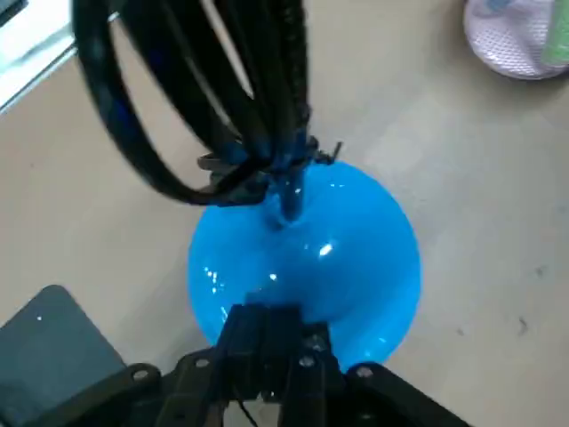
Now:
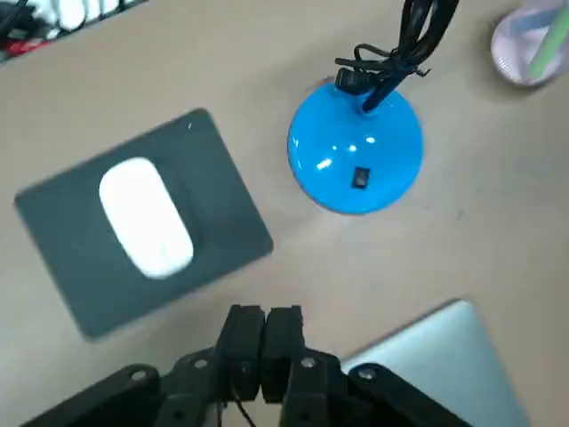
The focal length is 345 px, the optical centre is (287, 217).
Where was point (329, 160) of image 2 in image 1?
hidden
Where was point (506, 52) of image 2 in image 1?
[496, 38]
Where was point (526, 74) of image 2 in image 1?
[544, 59]
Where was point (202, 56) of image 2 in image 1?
[37, 208]
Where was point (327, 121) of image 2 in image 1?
[238, 247]
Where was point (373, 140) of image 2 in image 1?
[324, 251]
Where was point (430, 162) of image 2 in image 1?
[435, 252]
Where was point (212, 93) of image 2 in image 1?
[63, 257]
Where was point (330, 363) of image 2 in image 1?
on the gripper
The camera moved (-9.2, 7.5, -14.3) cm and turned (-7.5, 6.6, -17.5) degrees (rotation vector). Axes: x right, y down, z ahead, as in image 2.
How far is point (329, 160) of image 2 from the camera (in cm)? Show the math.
Match in image 1: hidden, so can't triangulate
Estimated depth ~ 34.6 cm
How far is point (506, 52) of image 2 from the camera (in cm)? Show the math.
Match in image 1: (496, 38)
Lens distortion: small
Without the rotation = (496, 38) rotated by (7.5, -6.6, 17.5) degrees = (506, 60)
Shift in y = 60 - 52 = 8 px, too small to triangulate
Estimated depth ~ 36.0 cm
